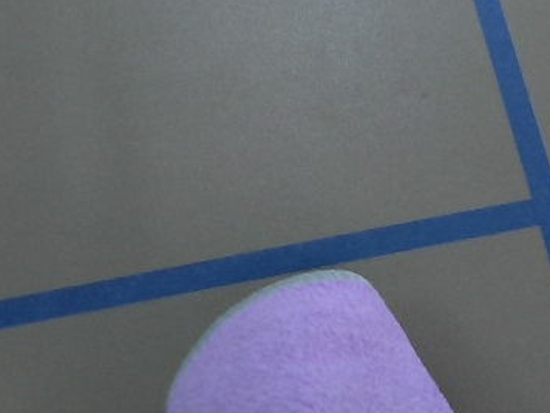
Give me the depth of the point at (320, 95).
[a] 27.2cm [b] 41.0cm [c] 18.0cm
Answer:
a
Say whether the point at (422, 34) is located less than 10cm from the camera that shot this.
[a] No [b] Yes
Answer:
a
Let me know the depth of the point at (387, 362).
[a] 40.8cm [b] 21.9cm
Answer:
b
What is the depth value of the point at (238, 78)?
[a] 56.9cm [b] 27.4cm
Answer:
b
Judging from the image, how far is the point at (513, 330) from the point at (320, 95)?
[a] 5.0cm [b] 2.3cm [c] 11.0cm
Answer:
c
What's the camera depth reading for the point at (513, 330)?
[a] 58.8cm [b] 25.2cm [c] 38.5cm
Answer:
b
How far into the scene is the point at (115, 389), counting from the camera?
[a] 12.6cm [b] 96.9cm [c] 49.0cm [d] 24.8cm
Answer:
d
